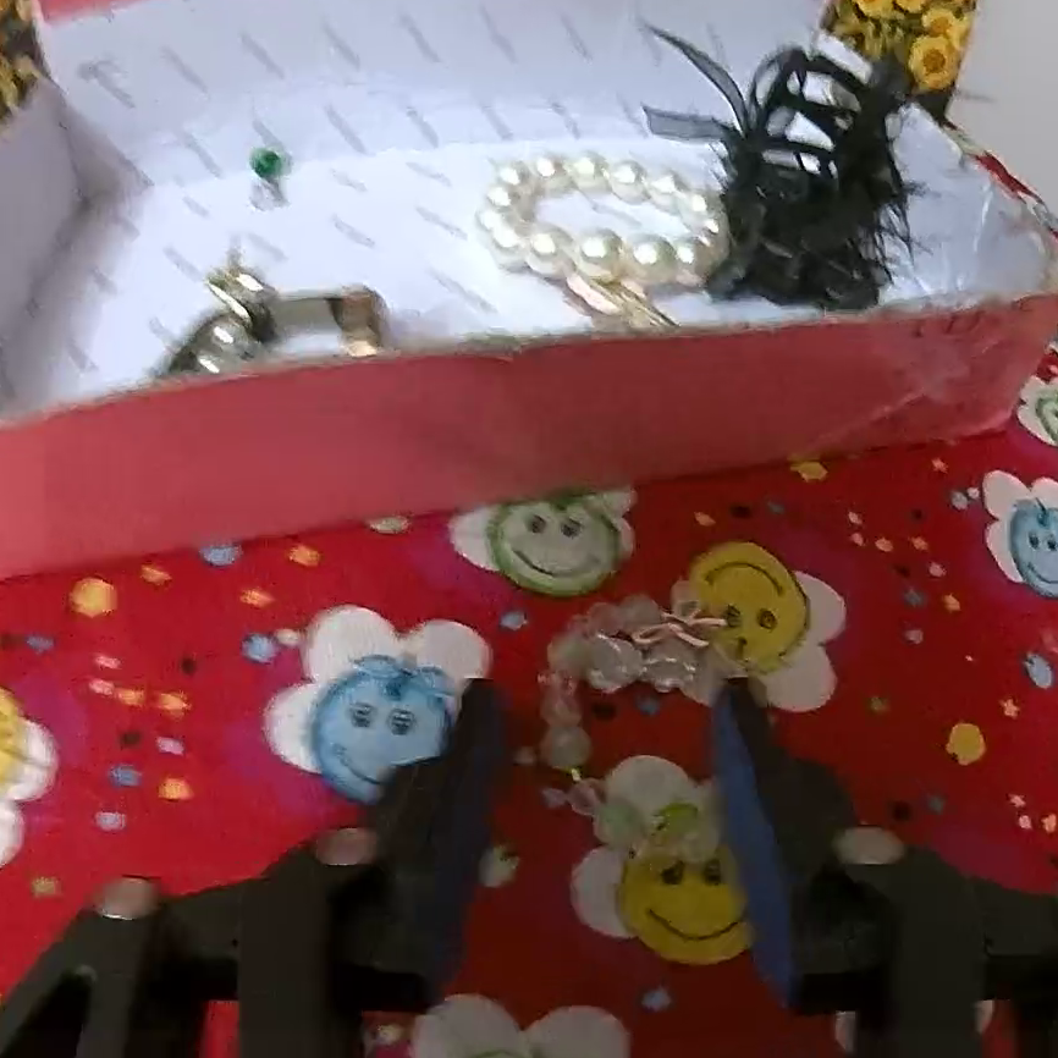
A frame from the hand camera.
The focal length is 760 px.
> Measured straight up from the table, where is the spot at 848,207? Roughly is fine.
~41 mm.
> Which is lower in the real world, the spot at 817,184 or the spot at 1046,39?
The spot at 817,184.
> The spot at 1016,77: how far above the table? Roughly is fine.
~33 mm.
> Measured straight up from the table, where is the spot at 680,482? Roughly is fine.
~0 mm.
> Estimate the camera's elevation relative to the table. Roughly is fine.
~128 mm.
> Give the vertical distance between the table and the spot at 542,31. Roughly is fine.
~48 mm.
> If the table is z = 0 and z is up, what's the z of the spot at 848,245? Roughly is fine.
~35 mm.
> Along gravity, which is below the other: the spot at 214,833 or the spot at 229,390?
The spot at 214,833.
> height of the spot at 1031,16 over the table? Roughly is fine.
~77 mm.
